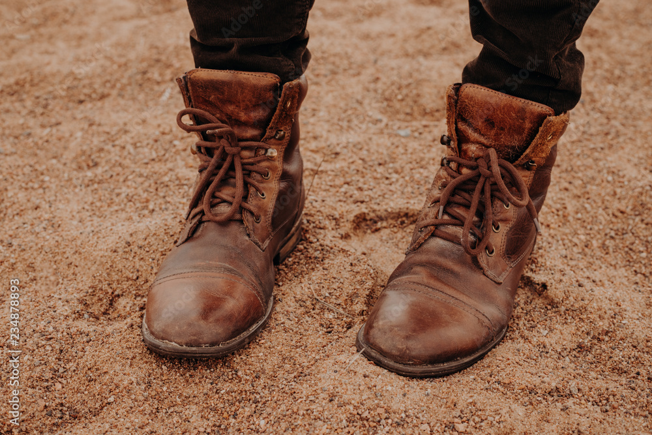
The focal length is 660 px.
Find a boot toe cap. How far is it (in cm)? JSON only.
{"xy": [424, 329], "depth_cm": 50.9}
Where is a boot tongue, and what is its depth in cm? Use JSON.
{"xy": [495, 122], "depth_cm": 52.2}
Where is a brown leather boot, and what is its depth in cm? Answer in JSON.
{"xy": [467, 237], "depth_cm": 54.3}
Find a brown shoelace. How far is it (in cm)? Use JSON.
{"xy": [471, 196], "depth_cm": 55.5}
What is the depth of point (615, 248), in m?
0.675
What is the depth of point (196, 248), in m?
0.559
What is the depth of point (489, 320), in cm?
53.4
